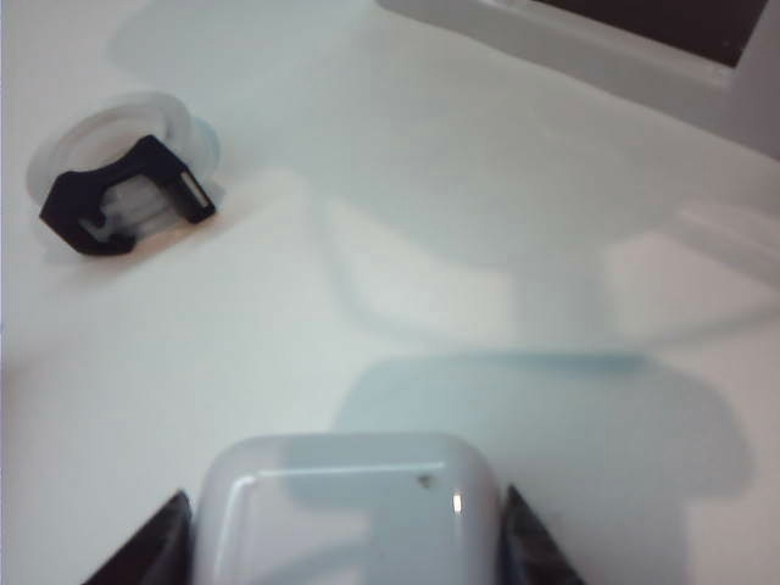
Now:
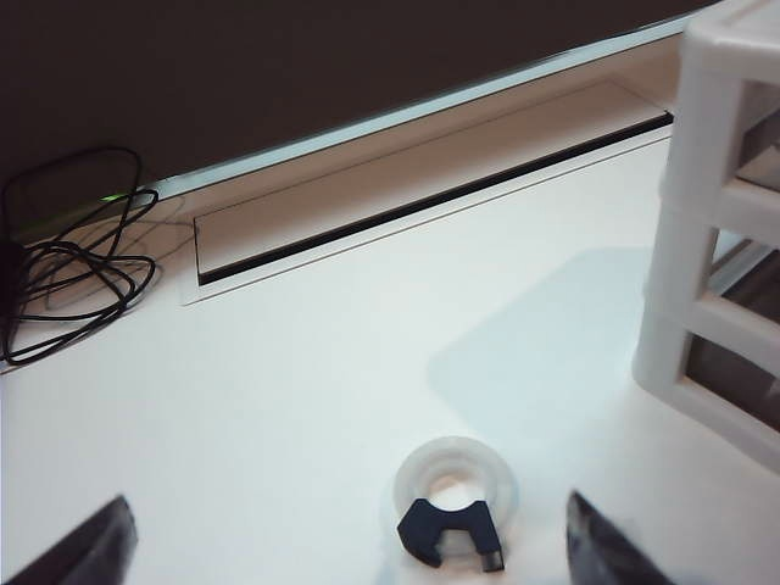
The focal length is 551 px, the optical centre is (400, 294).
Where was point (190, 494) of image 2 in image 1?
out of view
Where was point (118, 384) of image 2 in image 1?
out of view
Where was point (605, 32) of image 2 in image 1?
out of view
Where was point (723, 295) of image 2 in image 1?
out of view
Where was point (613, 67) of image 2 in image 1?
out of view
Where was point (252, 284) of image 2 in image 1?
out of view
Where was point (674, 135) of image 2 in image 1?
out of view
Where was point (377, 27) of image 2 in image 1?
out of view
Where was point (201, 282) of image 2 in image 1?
out of view
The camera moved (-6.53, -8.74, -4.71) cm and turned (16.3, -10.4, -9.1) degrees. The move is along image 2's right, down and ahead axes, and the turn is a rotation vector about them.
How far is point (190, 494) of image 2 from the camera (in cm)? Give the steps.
In image 1: out of view, so can't triangulate
Depth ≈ 25.8 cm
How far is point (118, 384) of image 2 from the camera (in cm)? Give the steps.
In image 1: out of view, so can't triangulate
Depth ≈ 31.7 cm
